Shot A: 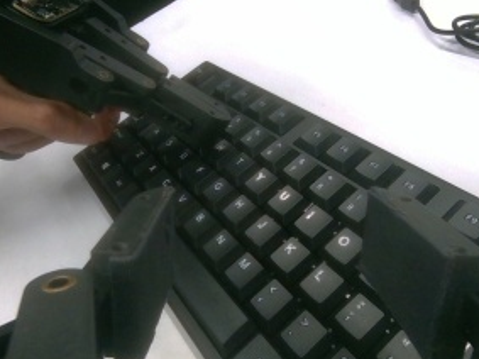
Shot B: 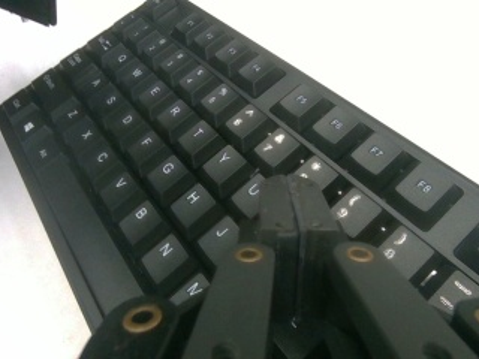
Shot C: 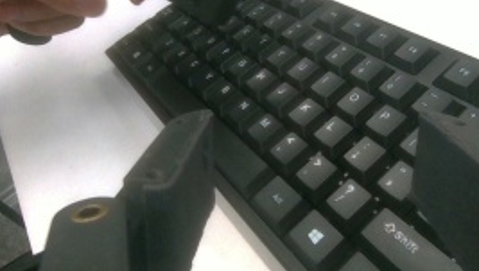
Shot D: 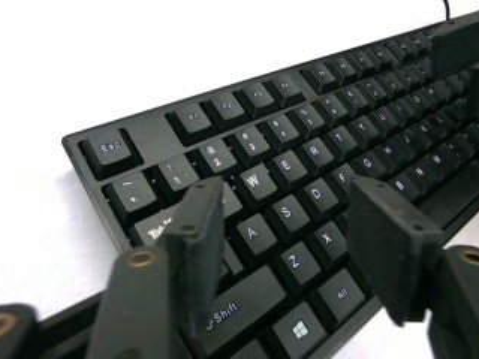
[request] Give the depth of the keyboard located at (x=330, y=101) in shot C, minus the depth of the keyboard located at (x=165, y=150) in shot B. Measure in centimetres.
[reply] 4.4
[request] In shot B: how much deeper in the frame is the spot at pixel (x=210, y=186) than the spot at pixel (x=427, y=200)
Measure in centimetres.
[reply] 2.9
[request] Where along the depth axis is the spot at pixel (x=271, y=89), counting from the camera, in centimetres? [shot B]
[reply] 14.3
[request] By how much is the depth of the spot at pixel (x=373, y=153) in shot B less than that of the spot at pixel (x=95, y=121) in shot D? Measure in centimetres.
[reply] 4.7
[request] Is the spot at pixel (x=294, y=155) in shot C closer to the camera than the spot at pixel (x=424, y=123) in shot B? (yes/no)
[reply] no
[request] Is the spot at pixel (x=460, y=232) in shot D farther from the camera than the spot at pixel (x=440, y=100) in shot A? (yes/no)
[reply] no
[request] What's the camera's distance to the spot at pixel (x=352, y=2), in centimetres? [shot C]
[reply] 25.3
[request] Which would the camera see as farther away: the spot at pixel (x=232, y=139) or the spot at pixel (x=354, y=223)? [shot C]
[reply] spot at pixel (x=232, y=139)
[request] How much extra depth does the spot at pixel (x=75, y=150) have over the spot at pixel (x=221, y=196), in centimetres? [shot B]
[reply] 2.9
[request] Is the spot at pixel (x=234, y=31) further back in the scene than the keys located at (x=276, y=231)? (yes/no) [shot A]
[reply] yes
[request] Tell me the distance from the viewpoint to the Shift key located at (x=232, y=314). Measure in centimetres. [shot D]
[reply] 11.7
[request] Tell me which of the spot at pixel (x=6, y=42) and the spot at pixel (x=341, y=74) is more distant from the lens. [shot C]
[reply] spot at pixel (x=6, y=42)
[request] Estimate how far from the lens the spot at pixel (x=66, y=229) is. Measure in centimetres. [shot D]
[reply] 13.2
